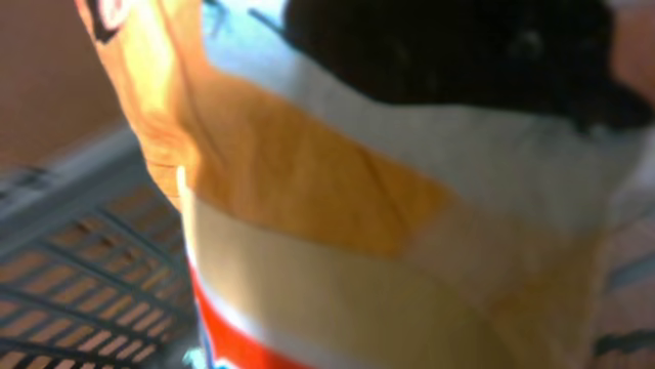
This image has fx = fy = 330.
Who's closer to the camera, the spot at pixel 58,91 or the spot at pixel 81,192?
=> the spot at pixel 81,192
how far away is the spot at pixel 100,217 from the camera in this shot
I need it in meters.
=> 0.21 m from the camera.
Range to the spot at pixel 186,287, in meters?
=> The depth is 0.31 m.
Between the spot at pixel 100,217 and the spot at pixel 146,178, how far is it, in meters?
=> Looks like 0.04 m.
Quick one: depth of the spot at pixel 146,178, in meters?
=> Its depth is about 0.21 m.
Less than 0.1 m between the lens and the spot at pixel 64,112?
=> no
